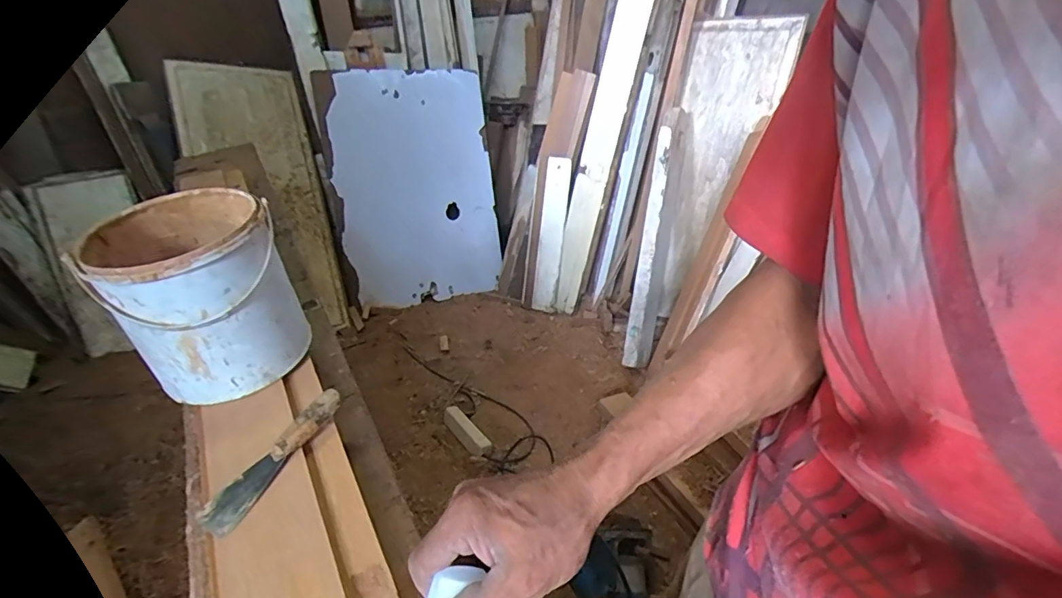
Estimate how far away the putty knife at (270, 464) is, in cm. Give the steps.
Opposite edges: (338, 391), (207, 531)
Physical size parallel to the image plane ≈ 19.2 cm
Apparent size = √((338 - 207)² + (531 - 391)²) = 192 px
Focal length ≈ 520 px
Distance = focal length × physical size / apparent size = 520 × 19.2 / 192 = 52.0 cm
